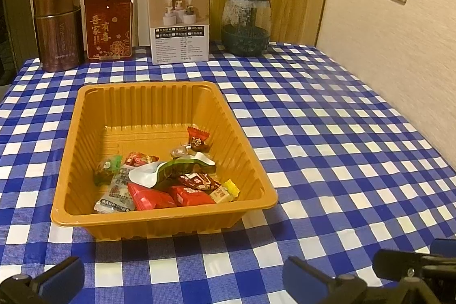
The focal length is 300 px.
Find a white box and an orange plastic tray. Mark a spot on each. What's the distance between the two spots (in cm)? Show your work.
White box: at (180, 22), depth ≈ 59.1 cm
Orange plastic tray: at (151, 103), depth ≈ 45.7 cm
Gap across the image ≈ 23.1 cm
Depth gap = 59.1 − 45.7 = 13.4 cm
Total distance = √(gap across the image² + depth gap²) = √(23.1² + 13.4²) = 26.7 cm
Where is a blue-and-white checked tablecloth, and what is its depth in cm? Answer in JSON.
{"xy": [334, 156], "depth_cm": 43.0}
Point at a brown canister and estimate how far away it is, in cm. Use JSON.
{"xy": [58, 30], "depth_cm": 56.3}
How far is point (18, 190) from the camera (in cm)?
35.7
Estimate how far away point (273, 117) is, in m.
0.502
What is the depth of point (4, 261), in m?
0.280
